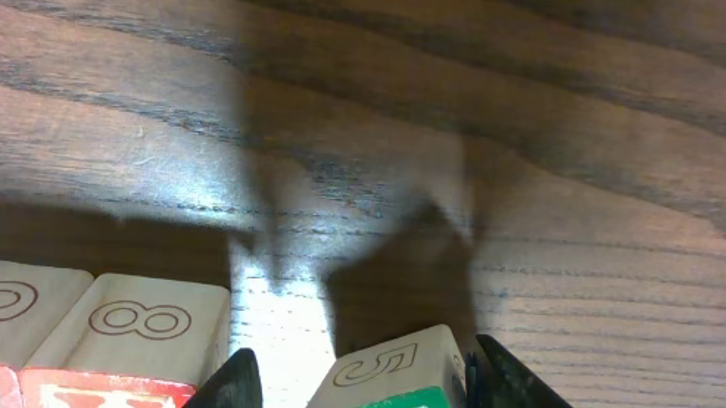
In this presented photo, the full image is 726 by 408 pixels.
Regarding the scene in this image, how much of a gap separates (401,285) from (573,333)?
0.046m

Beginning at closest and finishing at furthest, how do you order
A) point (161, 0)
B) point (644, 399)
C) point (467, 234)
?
point (161, 0) → point (467, 234) → point (644, 399)

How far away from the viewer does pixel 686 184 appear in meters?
0.105

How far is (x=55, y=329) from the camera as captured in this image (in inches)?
3.41

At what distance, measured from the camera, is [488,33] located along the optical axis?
3.56 inches

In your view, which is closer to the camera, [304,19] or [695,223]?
[304,19]

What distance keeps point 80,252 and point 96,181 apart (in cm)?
1.8

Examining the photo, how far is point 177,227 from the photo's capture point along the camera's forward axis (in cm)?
10.2

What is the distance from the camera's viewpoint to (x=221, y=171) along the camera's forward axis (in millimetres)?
98

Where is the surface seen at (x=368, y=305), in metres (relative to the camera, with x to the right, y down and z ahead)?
(0.001, 0.024, 0.113)

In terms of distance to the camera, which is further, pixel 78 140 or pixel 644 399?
pixel 644 399

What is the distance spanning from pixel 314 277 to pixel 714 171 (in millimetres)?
91

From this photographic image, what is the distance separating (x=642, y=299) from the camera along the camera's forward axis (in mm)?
116

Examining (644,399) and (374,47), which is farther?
(644,399)

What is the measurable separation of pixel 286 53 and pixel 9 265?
0.076 m

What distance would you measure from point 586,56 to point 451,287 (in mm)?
56

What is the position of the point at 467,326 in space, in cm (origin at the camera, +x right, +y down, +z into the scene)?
(2.5, 3.0, 11.7)

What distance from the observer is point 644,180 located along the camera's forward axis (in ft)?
0.341

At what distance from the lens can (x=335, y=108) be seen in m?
0.094

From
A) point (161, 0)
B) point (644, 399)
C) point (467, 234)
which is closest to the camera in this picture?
point (161, 0)

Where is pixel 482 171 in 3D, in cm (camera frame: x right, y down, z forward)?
(2.5, -0.7, 10.1)

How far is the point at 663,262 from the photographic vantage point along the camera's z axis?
11.2 cm

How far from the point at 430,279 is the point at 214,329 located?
0.049 meters
